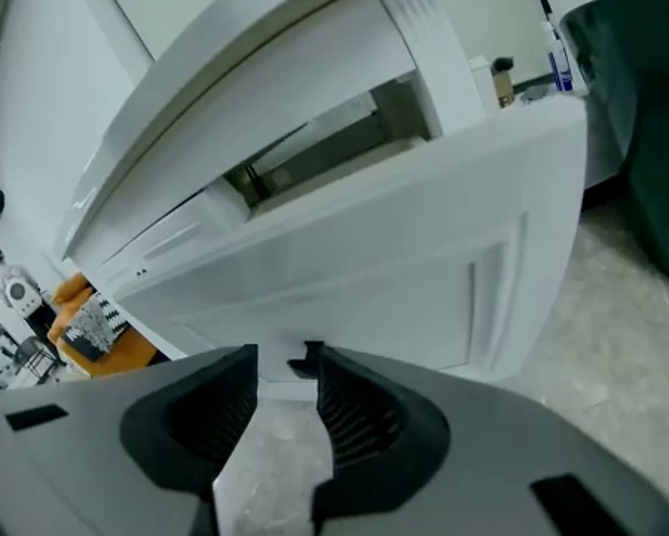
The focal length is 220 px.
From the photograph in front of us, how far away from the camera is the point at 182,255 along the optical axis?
13.66 inches

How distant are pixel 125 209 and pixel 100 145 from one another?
14.0 centimetres

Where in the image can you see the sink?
(262, 17)

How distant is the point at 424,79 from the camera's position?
0.546 feet

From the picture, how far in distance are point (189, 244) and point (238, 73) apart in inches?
10.87

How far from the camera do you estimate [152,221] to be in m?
0.296

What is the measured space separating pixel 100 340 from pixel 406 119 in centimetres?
126.1

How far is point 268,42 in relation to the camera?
143 millimetres

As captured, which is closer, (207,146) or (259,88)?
(259,88)

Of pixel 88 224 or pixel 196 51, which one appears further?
pixel 88 224

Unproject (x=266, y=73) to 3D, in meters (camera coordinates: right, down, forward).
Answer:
(-0.059, -0.190, 0.165)

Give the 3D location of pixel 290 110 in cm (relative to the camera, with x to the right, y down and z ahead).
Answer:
(-4.0, -15.9, 19.2)

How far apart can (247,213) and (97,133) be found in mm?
1076

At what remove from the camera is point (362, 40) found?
147 mm

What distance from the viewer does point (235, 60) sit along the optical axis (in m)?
0.148

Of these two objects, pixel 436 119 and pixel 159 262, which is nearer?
pixel 436 119

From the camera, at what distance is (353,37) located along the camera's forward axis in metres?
0.145

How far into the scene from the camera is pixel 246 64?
0.157 m
